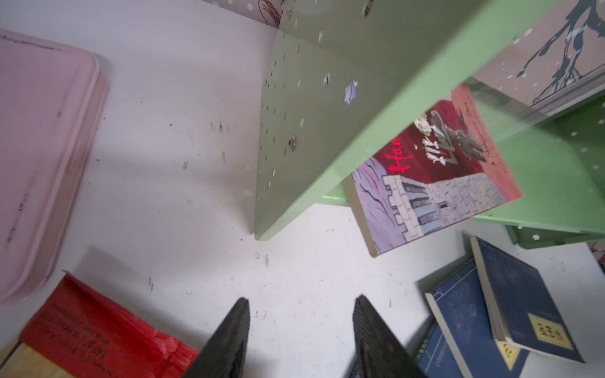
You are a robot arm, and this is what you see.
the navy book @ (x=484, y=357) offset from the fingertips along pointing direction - 3.0 inches.
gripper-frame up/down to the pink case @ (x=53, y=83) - 3.1 inches up.
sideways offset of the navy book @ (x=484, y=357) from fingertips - 8.6 inches to the right.
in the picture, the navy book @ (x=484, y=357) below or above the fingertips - Below.
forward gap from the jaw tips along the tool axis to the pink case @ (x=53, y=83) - 5.1 inches.
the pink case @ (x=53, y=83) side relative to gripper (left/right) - Left.
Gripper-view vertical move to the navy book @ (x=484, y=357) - Down.
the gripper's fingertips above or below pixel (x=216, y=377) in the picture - Above.
